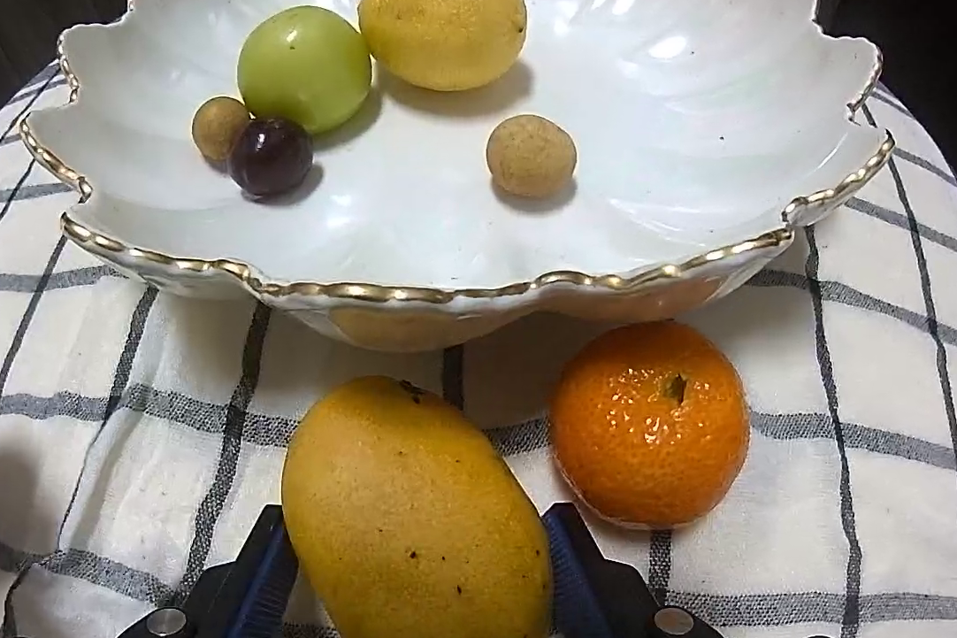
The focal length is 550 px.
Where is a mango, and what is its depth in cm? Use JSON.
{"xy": [417, 536], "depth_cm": 9.7}
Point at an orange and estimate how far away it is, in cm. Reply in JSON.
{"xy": [647, 404], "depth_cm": 10.3}
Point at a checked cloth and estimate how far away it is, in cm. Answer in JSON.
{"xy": [126, 420], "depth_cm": 15.0}
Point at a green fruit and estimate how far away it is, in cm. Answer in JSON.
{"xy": [303, 65], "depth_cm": 15.8}
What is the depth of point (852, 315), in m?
0.143
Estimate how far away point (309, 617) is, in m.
0.121
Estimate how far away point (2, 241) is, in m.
0.198
